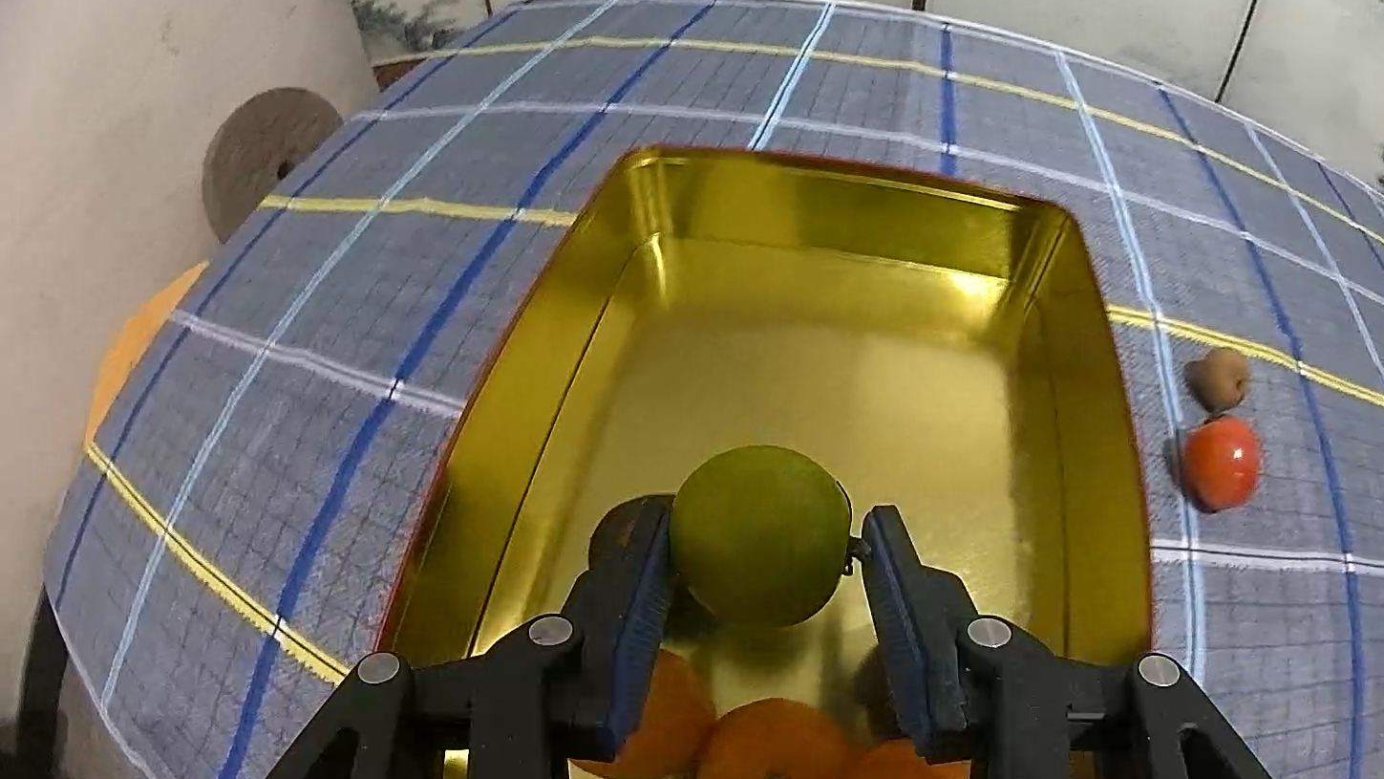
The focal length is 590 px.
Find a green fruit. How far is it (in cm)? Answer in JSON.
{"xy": [760, 549], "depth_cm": 9.9}
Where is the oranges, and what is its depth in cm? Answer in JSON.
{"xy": [775, 771], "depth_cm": 10.7}
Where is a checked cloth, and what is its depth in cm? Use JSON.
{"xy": [383, 313], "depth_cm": 22.9}
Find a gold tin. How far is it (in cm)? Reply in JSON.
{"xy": [832, 255], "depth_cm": 24.1}
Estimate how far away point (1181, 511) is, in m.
0.172
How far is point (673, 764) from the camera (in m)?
0.115
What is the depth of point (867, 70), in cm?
36.5
